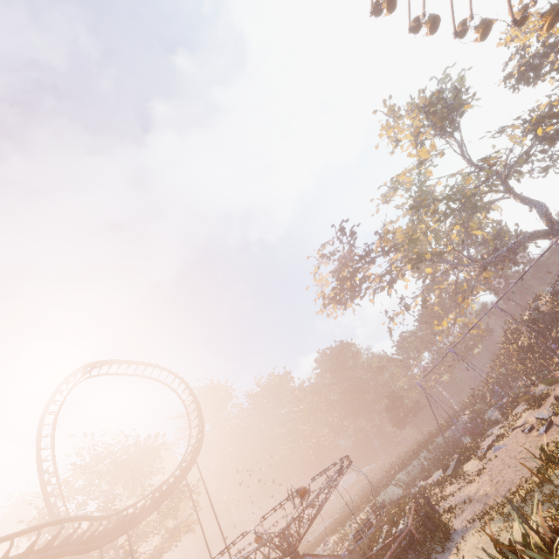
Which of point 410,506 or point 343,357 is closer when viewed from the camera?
point 410,506

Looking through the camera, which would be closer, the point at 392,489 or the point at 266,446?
the point at 392,489

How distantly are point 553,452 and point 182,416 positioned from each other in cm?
7882

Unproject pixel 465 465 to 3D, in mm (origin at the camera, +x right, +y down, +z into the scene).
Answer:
(12353, 12296, 18516)

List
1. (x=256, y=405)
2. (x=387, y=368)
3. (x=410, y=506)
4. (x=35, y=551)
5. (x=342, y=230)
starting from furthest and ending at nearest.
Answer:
(x=256, y=405) → (x=387, y=368) → (x=342, y=230) → (x=35, y=551) → (x=410, y=506)

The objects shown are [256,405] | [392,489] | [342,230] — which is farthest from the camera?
[256,405]

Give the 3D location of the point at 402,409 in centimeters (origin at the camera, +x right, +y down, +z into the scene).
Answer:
(2348, 2481, 5347)

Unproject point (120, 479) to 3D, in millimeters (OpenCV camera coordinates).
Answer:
(-16432, 20664, 28812)

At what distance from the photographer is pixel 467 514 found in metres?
10.3

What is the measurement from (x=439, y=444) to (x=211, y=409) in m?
59.5

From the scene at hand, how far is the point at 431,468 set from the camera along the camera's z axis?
2523 centimetres

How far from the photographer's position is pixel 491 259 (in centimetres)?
3170

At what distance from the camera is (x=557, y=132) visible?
3225 cm

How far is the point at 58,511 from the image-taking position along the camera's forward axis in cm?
2244

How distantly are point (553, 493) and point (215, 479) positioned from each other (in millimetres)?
72166

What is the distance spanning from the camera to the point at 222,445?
2623 inches

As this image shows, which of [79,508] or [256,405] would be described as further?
[256,405]

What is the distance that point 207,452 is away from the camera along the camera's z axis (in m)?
61.7

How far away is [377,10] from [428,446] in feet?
167

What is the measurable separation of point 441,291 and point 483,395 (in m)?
20.8

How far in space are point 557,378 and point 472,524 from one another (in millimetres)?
16651

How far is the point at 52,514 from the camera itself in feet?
71.3

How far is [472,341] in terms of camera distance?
2219 inches
